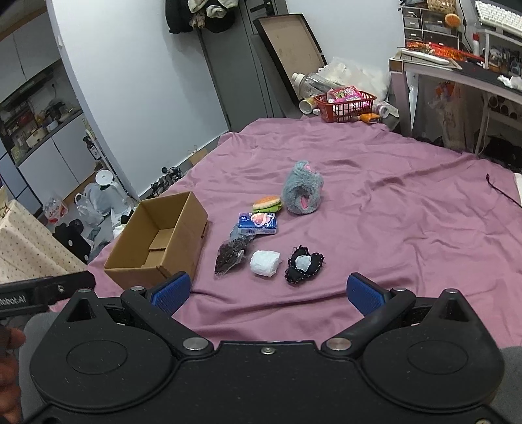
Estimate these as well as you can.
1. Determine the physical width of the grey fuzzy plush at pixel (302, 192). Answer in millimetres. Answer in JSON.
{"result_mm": 73}
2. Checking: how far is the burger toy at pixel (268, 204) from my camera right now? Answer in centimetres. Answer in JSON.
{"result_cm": 48.5}
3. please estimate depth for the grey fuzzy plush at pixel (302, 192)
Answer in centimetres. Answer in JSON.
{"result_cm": 46.0}
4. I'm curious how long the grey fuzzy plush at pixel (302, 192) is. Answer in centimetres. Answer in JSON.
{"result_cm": 10.4}
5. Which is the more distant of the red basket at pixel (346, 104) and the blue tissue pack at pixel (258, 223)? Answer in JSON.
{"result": "red basket"}
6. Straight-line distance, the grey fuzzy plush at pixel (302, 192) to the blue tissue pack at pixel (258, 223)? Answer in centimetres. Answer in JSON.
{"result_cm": 10.2}
